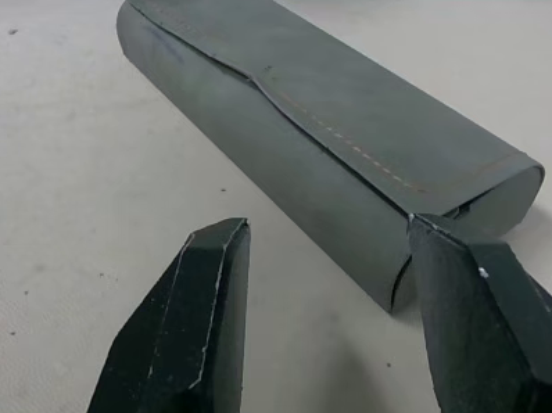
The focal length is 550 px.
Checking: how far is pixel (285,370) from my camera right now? Close to 12.5 centimetres.
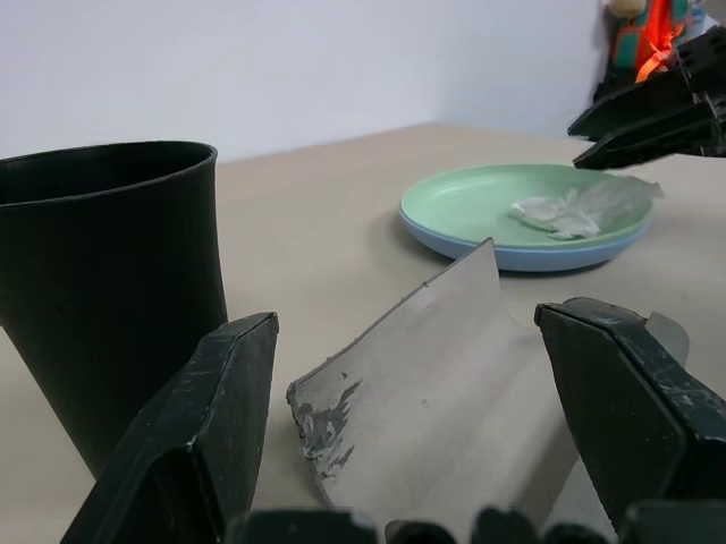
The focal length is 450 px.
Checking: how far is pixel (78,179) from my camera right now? Close to 17.6 centimetres.
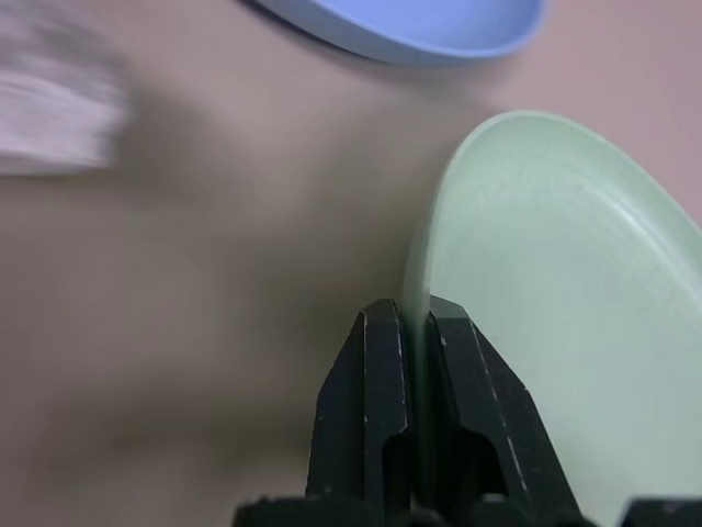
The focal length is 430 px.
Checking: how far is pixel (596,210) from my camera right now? Close to 18.0 centimetres.
